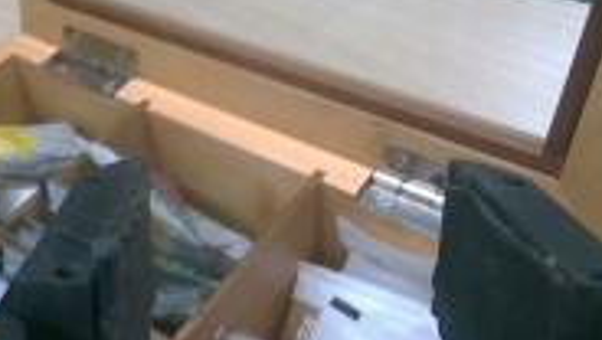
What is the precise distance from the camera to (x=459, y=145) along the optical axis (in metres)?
0.202

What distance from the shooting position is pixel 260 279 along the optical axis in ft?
0.660

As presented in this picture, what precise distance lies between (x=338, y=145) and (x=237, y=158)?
3.4 cm

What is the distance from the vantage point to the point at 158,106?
0.791 feet

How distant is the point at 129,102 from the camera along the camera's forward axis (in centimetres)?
24.4

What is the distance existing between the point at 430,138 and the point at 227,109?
7.0cm

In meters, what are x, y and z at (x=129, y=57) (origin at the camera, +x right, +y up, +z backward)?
(-0.062, 0.041, -0.252)

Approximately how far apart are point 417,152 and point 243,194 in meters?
0.061

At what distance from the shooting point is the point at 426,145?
20.6cm

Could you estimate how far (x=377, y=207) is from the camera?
0.686 feet

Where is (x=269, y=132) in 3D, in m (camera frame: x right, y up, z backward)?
(-0.011, 0.012, -0.230)

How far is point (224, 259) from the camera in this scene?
192 millimetres

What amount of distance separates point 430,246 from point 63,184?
113 millimetres

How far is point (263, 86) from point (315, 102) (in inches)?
0.76

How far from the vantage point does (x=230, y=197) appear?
24.3 centimetres

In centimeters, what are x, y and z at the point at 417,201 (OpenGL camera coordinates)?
(3.3, -0.9, -21.0)

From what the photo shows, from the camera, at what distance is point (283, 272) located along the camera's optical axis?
21.3cm
